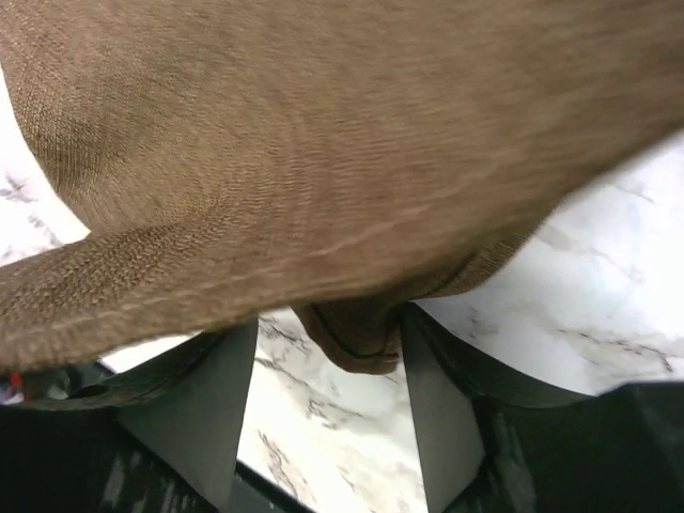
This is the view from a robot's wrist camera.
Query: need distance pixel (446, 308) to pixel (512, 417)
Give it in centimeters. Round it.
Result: 9 cm.
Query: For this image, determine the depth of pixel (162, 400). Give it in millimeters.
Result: 71 mm.
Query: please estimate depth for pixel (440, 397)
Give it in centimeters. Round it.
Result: 9 cm.
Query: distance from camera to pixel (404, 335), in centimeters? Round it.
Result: 14 cm.
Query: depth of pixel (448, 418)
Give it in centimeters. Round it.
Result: 8 cm.
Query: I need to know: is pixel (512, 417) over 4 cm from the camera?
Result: Yes.
